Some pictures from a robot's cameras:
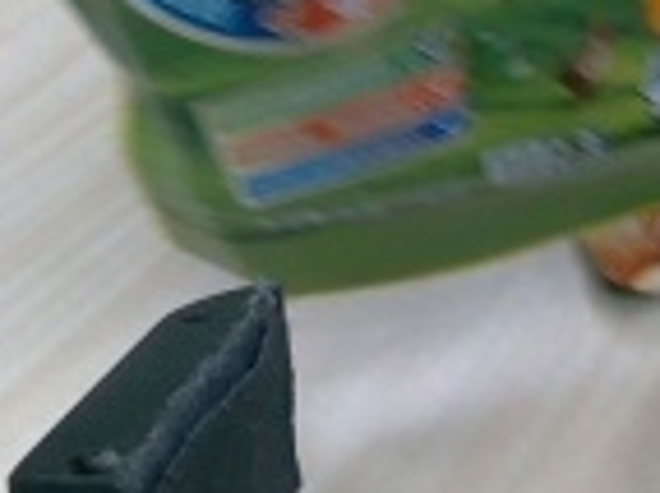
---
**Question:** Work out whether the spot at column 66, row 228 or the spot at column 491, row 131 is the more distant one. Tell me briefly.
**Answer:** The spot at column 66, row 228, I'd say.

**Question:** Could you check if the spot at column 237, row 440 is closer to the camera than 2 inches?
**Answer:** No.

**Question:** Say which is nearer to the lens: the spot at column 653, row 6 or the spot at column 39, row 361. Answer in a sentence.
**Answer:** It looks like the spot at column 653, row 6 is nearer.

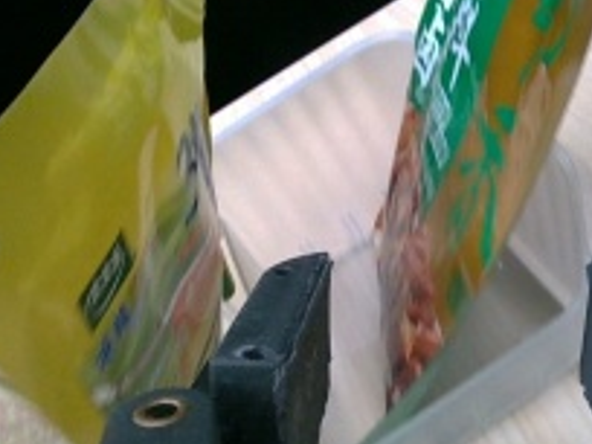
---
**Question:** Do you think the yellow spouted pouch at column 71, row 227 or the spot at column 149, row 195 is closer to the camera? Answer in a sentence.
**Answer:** The yellow spouted pouch at column 71, row 227 is in front.

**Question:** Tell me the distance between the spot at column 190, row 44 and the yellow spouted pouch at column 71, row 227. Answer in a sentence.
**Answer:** I get 2.5 inches.

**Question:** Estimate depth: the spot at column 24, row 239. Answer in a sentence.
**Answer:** That's 4.6 inches.

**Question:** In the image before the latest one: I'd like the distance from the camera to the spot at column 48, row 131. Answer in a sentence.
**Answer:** It's 10.2 inches away.

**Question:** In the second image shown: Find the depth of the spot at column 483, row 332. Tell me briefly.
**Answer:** Looks like 10.4 inches.

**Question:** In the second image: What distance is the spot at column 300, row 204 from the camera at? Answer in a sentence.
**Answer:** It's 12.0 inches away.

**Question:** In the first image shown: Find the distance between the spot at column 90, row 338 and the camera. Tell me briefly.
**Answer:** Maybe 8.7 inches.

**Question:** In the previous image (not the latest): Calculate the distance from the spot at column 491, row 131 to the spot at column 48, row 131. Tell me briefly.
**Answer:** 5.7 inches

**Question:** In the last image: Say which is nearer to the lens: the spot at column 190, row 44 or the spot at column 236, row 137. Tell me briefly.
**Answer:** The spot at column 190, row 44, I think.

